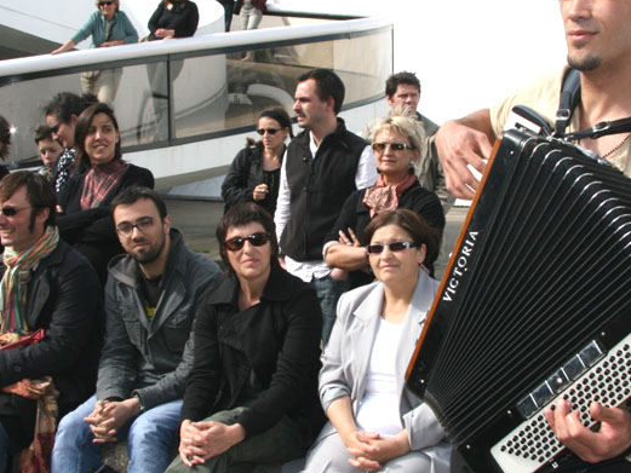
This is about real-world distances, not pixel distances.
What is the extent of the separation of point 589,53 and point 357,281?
3243 mm

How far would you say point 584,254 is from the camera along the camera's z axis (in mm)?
1828

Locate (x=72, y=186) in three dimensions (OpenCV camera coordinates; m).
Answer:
(-1.42, -0.29, 5.58)

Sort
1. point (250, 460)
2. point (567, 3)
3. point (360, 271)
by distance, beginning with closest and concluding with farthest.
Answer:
point (567, 3) → point (250, 460) → point (360, 271)

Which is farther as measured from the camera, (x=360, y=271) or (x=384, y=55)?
(x=384, y=55)

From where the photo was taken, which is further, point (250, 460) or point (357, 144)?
point (357, 144)

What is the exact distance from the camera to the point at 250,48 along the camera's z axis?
12024mm

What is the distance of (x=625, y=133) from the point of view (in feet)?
6.51

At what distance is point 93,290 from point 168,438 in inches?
33.3

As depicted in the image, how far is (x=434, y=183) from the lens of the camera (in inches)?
261

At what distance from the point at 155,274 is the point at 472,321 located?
253 centimetres

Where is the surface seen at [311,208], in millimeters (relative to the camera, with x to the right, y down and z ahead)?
(-20, -155, 5314)

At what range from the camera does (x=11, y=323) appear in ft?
14.3

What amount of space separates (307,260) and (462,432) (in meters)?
3.31

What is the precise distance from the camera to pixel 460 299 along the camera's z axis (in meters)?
2.05

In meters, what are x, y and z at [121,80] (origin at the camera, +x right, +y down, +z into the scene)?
(-2.14, -1.73, 10.51)

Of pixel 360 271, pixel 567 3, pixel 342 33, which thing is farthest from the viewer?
pixel 342 33

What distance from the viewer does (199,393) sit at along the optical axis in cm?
386

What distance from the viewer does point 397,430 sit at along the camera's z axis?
359 centimetres

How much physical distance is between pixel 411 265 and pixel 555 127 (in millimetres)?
1752

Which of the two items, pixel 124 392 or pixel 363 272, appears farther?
pixel 363 272

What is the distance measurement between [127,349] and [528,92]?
8.40 feet

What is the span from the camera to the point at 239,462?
3714mm
